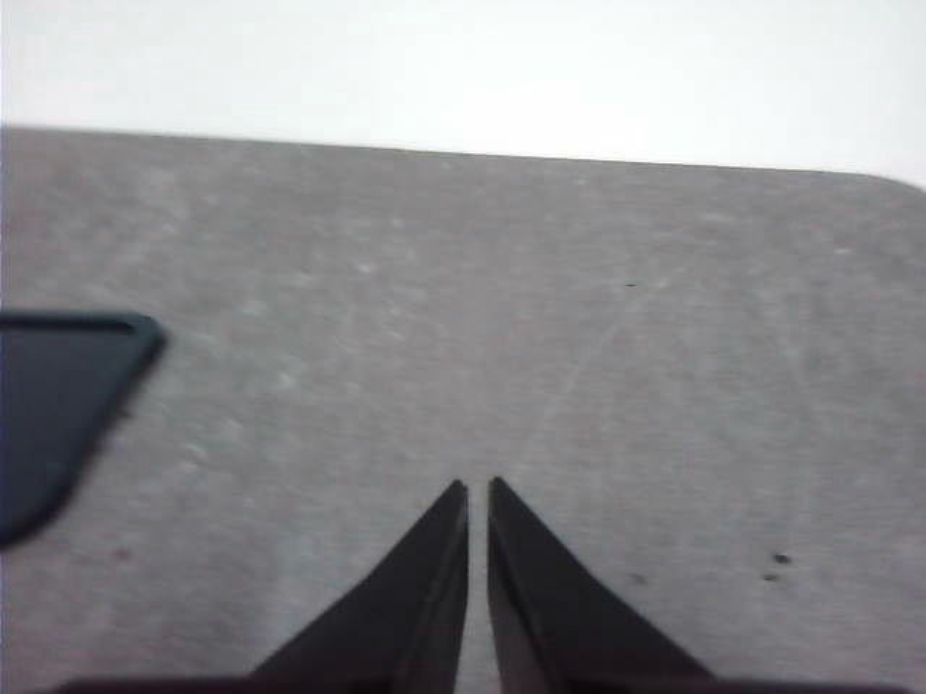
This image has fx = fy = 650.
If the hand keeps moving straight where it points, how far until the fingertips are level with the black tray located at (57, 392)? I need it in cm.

18.6 cm

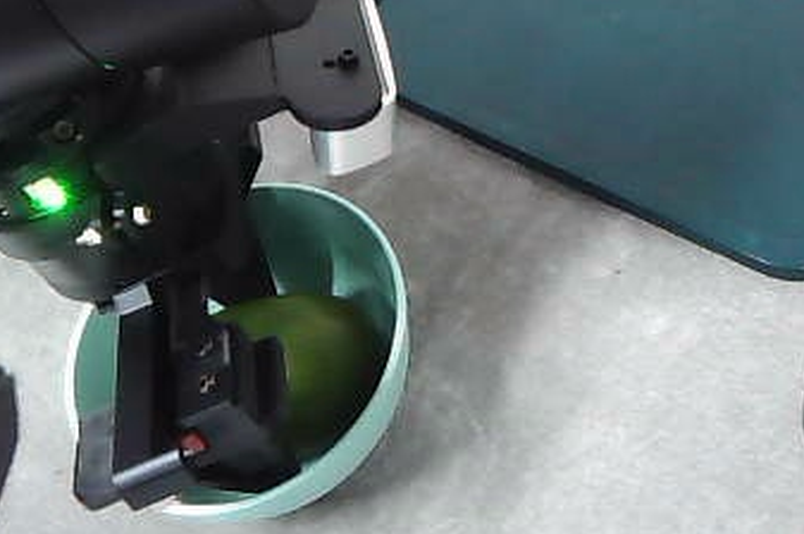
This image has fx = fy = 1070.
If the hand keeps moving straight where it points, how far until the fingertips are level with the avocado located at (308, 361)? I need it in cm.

19.8 cm

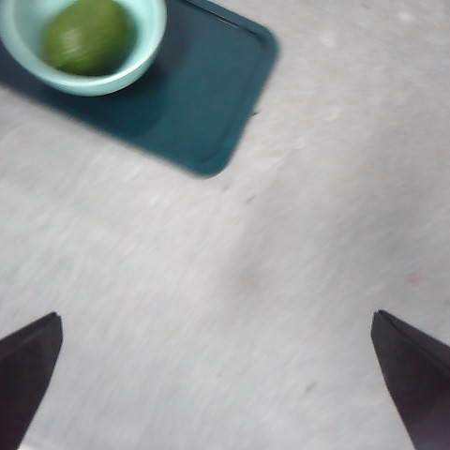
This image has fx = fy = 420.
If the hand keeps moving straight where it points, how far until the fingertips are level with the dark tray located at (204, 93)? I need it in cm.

30.6 cm

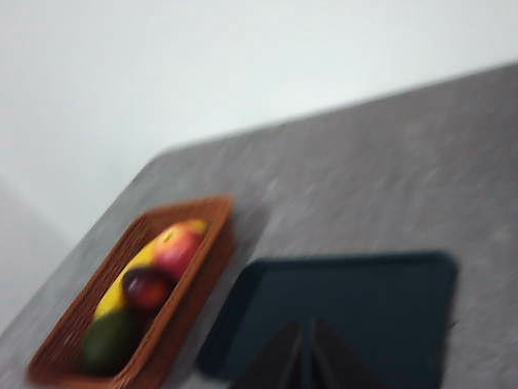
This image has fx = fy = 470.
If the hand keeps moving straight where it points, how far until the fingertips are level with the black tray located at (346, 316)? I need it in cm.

30.0 cm

